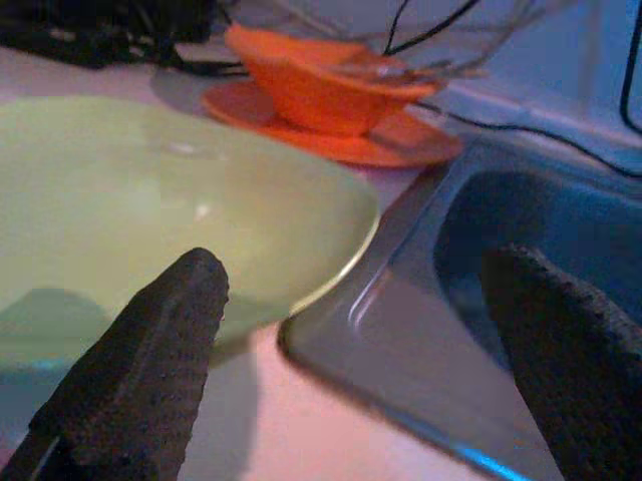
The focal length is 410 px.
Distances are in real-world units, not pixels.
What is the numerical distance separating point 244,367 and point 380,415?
52 mm

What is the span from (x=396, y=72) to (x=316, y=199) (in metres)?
0.192

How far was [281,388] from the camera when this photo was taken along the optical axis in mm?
146

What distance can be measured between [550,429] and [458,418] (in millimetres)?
82

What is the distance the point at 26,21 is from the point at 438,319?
1.466 ft

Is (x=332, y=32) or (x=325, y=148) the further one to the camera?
(x=332, y=32)

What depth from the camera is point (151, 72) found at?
0.414 metres

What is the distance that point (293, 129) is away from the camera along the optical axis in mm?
337

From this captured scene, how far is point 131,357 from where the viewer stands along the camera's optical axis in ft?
0.207

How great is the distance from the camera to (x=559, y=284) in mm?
76

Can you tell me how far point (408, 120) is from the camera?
409 mm

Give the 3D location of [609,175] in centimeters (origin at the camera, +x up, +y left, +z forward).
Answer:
(7.3, -30.9, 42.8)

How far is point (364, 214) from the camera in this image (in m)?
0.217

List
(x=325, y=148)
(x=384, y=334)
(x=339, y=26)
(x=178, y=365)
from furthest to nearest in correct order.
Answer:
(x=339, y=26), (x=325, y=148), (x=384, y=334), (x=178, y=365)

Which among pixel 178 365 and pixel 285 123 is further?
pixel 285 123

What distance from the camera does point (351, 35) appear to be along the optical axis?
1.708 feet

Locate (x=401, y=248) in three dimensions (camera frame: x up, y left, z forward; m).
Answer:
(-0.003, -0.046, 0.233)

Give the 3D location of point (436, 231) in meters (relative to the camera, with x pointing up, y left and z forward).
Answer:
(0.007, -0.075, 0.261)

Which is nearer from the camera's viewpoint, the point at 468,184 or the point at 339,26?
the point at 468,184

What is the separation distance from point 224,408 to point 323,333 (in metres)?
0.049

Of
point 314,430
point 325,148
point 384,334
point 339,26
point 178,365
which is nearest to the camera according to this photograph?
point 178,365

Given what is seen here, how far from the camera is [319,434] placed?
0.136m

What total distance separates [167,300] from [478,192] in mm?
349
